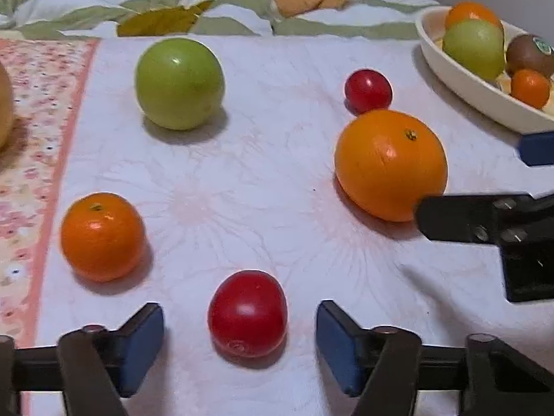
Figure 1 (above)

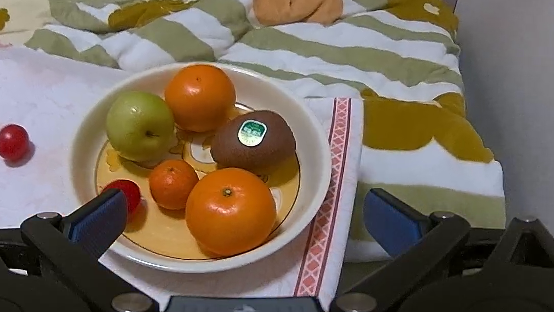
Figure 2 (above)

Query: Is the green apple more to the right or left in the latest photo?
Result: left
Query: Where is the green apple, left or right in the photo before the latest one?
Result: left
